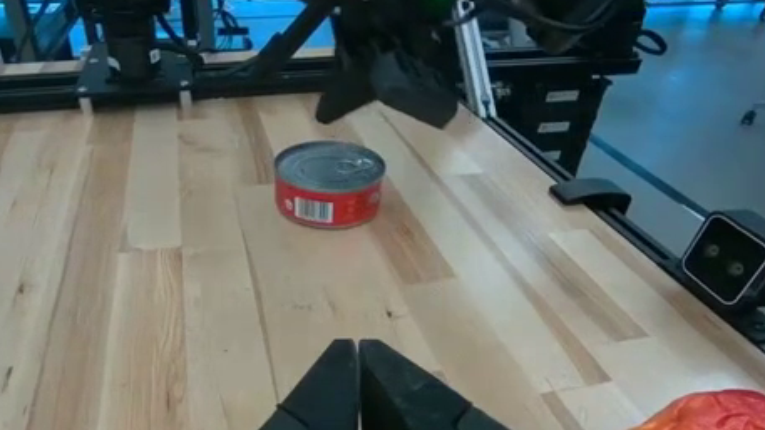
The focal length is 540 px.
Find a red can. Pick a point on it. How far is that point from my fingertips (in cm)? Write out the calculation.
Where the fingertips would meet: pixel (361, 362), depth ≈ 11.0 cm
Red can: pixel (328, 188), depth ≈ 38.5 cm
Ahead = object depth − fingertip depth = 38.5 − 11.0 = 27.5 cm
Right of the fingertips ≈ 0.2 cm
Down from the fingertips ≈ -7.6 cm
Straight-line distance = √(ahead² + right² + down²) = √(27.5² + 0.2² + (-7.6)²) = 28.5 cm
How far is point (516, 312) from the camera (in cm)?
33.1
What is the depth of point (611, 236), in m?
0.399
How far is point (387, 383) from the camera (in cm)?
8.4
